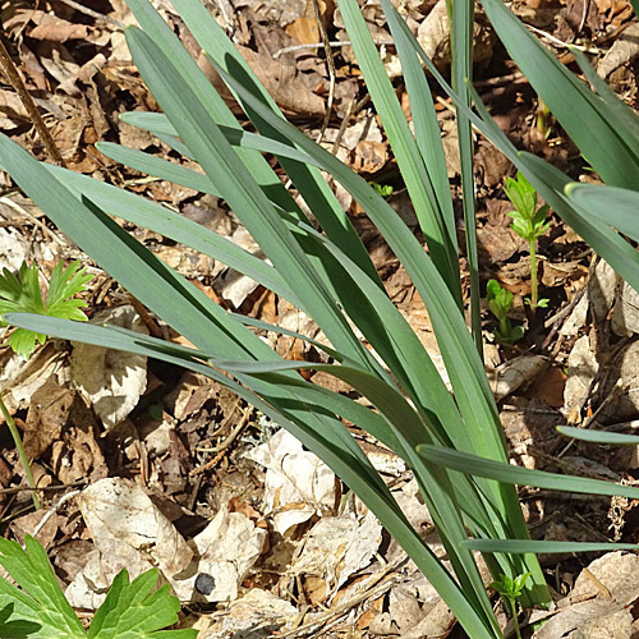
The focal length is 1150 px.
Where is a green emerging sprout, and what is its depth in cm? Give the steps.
Pixel: (528, 225)
Edges: (519, 171), (541, 307)
Size in the image = √((541 - 519)² + (307 - 171)²) = 138 px
Actual size ≈ 6.4 cm
Distance from the camera = focal length · actual size / size in the image = 1150 · 6.4 / 138 = 53.3 cm
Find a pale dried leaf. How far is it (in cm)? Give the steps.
Pixel: (132, 531)
Edges: (86, 488), (189, 591)
Size in the image = √((189 - 86)² + (591 - 488)²) = 146 px
Actual size ≈ 6.8 cm
Distance from the camera = focal length · actual size / size in the image = 1150 · 6.8 / 146 = 53.6 cm
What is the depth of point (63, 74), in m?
0.724
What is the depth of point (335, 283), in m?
0.406
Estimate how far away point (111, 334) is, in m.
0.359
